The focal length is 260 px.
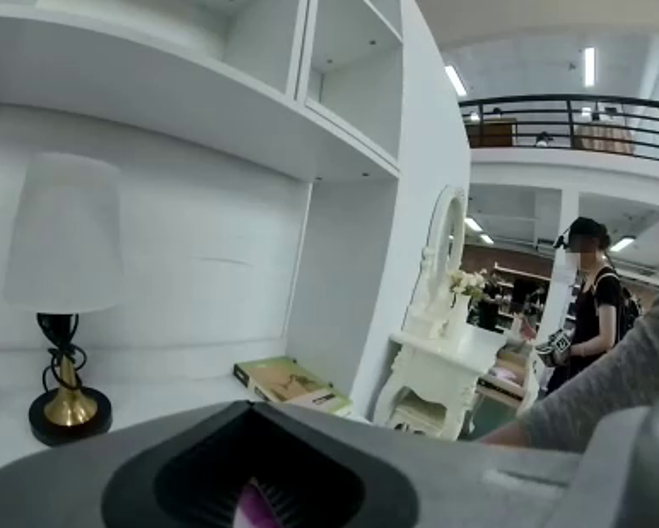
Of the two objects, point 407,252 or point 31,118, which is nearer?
point 31,118

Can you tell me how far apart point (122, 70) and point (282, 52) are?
209 mm

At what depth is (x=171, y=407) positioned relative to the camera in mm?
355

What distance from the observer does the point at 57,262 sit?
0.162 m

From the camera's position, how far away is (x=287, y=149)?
0.443 meters

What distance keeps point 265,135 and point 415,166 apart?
924 millimetres

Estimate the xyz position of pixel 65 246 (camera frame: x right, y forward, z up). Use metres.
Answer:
(-0.257, 0.169, 0.021)

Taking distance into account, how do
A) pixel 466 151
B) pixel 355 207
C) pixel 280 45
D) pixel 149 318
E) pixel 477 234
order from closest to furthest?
1. pixel 280 45
2. pixel 149 318
3. pixel 355 207
4. pixel 466 151
5. pixel 477 234

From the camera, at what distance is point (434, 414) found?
1193mm

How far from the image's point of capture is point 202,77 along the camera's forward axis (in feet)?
0.731

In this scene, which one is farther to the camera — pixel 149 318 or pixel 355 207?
pixel 355 207

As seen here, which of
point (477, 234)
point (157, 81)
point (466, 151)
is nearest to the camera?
point (157, 81)

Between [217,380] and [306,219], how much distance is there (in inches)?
17.90

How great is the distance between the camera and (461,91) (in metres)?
4.099

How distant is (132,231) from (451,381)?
4.142ft

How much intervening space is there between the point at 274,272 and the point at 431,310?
43.04 inches

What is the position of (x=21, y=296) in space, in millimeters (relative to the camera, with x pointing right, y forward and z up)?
(-299, 137, -31)

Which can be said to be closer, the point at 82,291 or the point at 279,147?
the point at 82,291

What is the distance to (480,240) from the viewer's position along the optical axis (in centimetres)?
591.6

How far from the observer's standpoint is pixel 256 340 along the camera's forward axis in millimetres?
611

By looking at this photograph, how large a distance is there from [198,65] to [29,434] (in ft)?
1.713

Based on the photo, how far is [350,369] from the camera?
555 millimetres

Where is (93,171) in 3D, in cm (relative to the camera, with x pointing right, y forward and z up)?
(-24.0, 18.9, 10.5)
